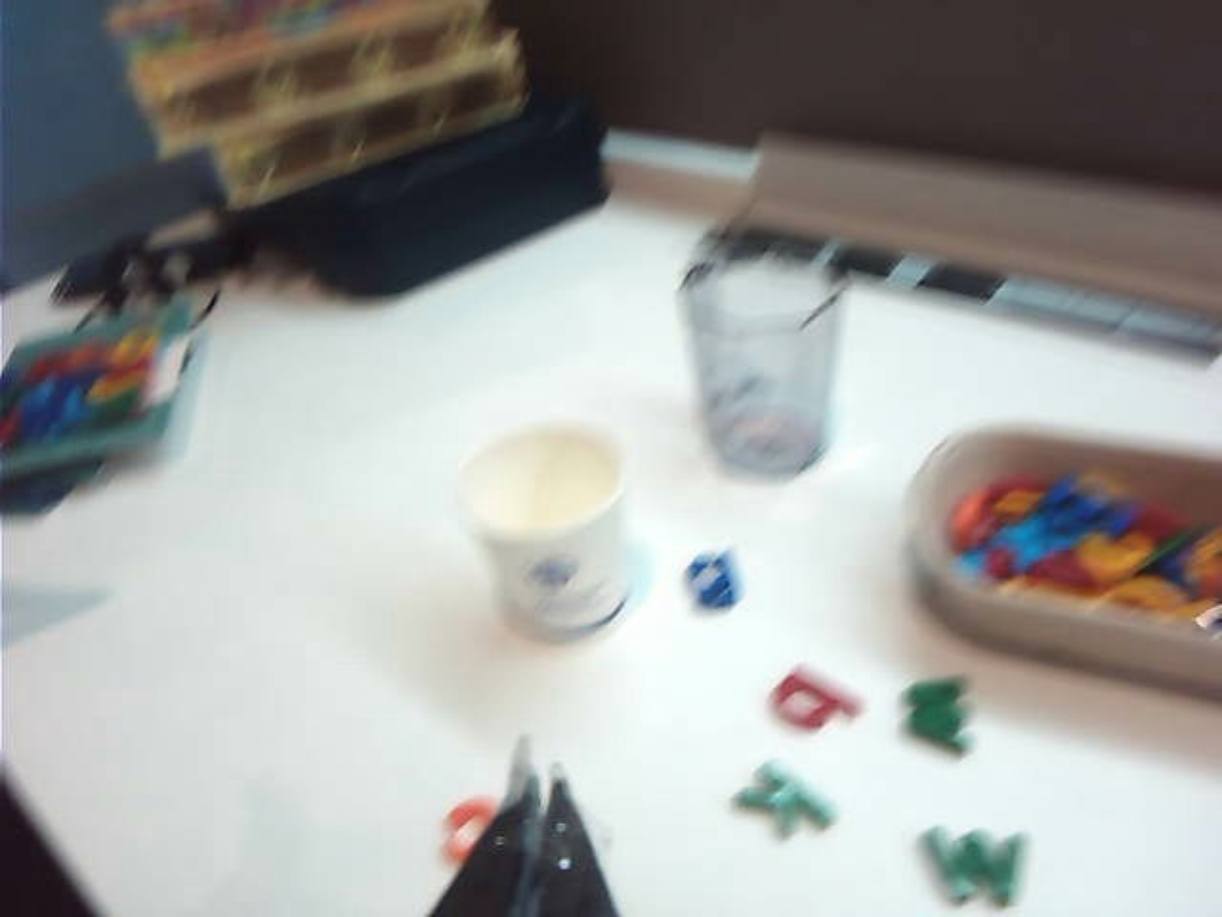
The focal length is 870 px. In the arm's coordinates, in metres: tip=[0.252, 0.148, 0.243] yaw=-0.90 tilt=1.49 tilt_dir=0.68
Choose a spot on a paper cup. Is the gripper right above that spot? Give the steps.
Paper cup: at (541, 491)
Going straight down, the gripper lands: below the image
Offset right in the image ≈ -0.054 m
Offset up in the image ≈ 0.259 m
Image right, in the arm's axes = (cos(yaw), sin(yaw)) = (cos(-0.90), sin(-0.90)) = (0.622, -0.783)
Image up, in the arm's axes = (-sin(yaw), cos(yaw)) = (0.783, 0.622)
Move = offset right × image right + offset up × image up = -0.054 × (0.622, -0.783) + 0.259 × (0.783, 0.622) = (0.169, 0.203) m
Target = tip + move = (0.252, 0.148) + (0.169, 0.203) = (0.421, 0.351) m
Distance to move = √(0.169² + 0.203²) = 0.264 m
Lined up (within 0.02 m)? 0.264 ≥ 0.02, so no
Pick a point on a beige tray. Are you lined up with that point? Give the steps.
Beige tray: at (1104, 639)
Going straight down, the gripper lands: below the image
Offset right in the image ≈ 0.165 m
Offset up in the image ≈ 0.172 m
Image right, in the arm's axes = (cos(yaw), sin(yaw)) = (cos(-0.90), sin(-0.90)) = (0.622, -0.783)
Image up, in the arm's axes = (-sin(yaw), cos(yaw)) = (0.783, 0.622)
Move = offset right × image right + offset up × image up = 0.165 × (0.622, -0.783) + 0.172 × (0.783, 0.622) = (0.237, -0.022) m
Target = tip + move = (0.252, 0.148) + (0.237, -0.022) = (0.489, 0.126) m
Distance to move = √(0.237² + (-0.022)²) = 0.238 m
Lined up (within 0.02 m)? 0.238 ≥ 0.02, so no
